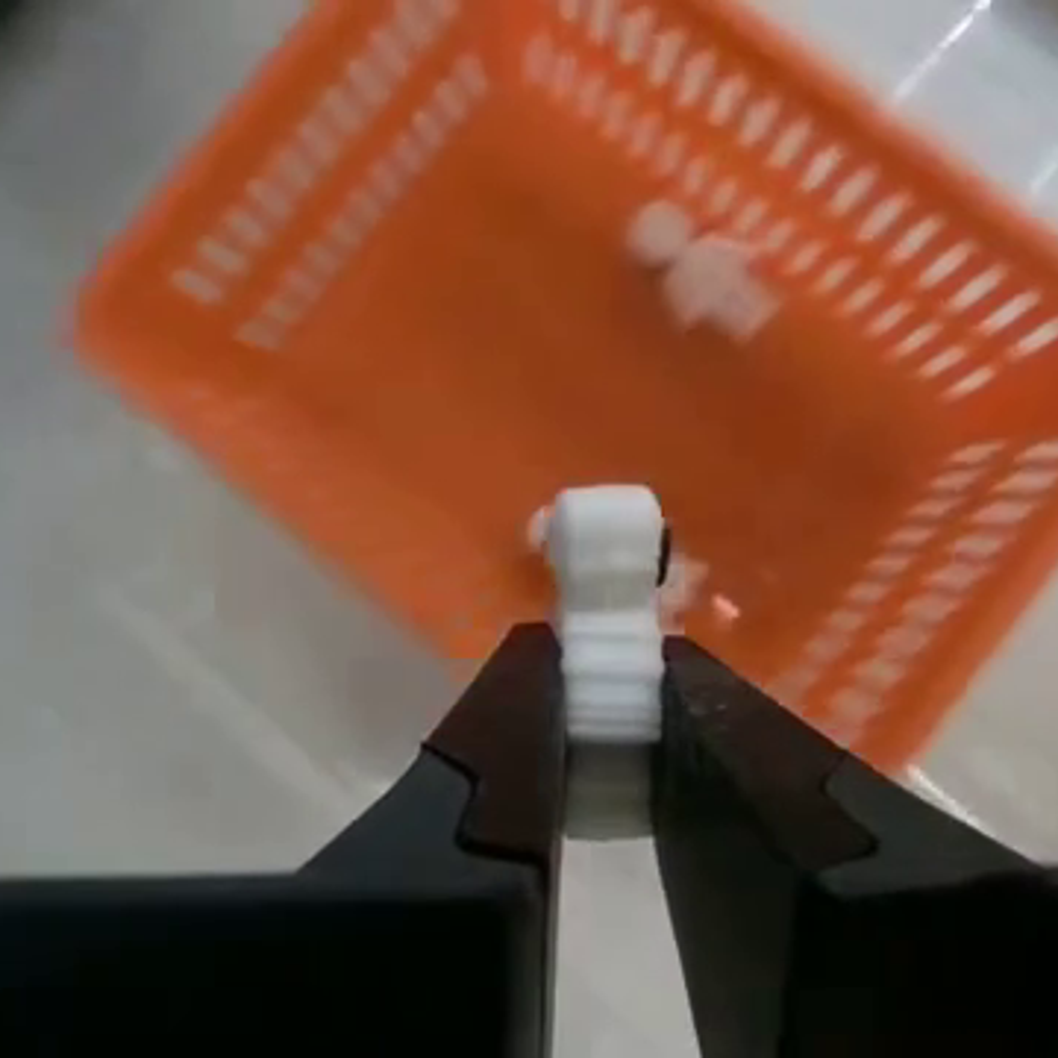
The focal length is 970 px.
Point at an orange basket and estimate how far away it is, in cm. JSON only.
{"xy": [377, 310], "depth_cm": 21.1}
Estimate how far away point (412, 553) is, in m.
0.175
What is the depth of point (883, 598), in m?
0.183
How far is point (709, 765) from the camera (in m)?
0.081
